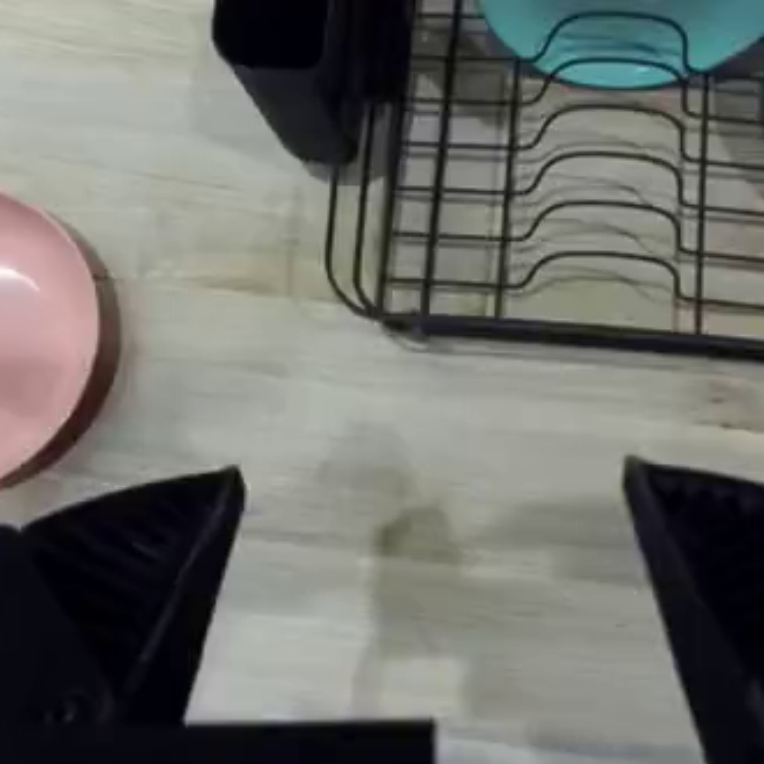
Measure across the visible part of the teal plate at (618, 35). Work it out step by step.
Physical size ≈ 13.8 cm
Edge pixels: (502, 44), (755, 44)
Apparent size = 755 − 502 = 253 px
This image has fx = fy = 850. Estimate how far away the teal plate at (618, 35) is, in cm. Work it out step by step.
Distance from the camera = focal length × physical size / apparent size = 850 × 13.8 / 253 = 46.4 cm
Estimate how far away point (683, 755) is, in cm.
43.9
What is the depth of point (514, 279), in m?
0.486
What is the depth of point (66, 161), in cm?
50.7
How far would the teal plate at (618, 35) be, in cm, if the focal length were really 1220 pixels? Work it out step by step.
Distance from the camera = focal length × physical size / apparent size = 1220 × 13.8 / 253 = 66.5 cm
